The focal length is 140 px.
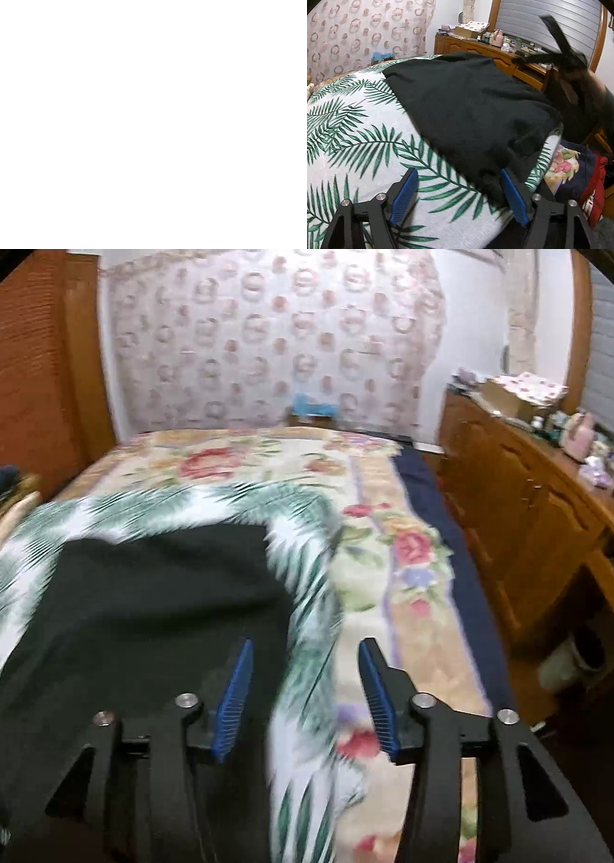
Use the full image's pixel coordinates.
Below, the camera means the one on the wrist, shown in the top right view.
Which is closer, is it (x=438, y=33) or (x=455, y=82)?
(x=455, y=82)

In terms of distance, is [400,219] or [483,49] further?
[483,49]

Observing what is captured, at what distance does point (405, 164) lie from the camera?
130 mm

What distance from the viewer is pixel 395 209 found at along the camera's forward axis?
0.204 ft

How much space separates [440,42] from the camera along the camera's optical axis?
1.84 m

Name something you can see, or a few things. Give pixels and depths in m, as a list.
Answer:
- black garment (473, 103): 0.199 m

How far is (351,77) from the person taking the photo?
267mm

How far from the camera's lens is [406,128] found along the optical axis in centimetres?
16.8

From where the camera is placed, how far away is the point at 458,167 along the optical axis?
138mm

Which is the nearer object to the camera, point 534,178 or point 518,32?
point 534,178

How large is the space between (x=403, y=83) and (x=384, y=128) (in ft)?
0.37

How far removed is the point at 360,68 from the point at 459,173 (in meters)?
2.12

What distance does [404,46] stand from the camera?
1.66 metres

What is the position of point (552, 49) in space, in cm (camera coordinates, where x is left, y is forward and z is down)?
(-104.6, 110.8, -88.2)

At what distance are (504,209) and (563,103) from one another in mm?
792

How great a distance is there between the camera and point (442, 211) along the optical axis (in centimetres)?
10.1

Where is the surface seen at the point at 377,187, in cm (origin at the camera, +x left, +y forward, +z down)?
(8.1, 10.4, 5.9)

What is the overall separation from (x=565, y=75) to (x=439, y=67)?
0.870ft
